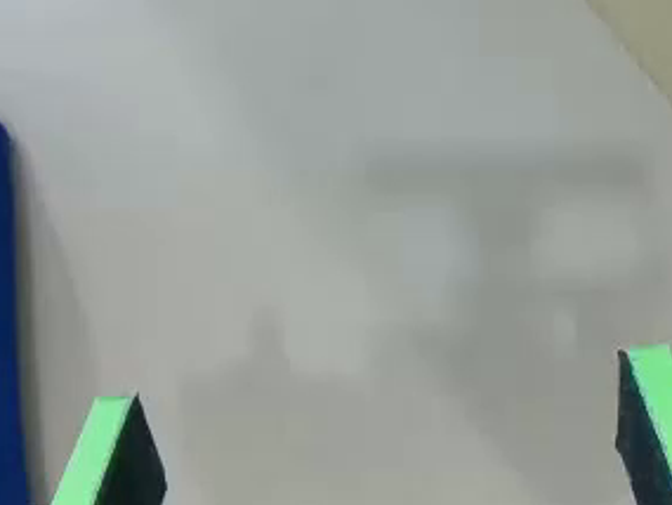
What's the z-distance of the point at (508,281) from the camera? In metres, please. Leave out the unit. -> 0.243
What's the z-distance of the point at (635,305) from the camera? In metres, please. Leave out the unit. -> 0.236
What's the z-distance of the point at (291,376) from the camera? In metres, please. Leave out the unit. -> 0.256
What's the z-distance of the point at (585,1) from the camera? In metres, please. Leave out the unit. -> 0.237
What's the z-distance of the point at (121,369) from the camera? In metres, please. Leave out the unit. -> 0.267
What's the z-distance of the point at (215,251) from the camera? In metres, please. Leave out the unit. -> 0.260
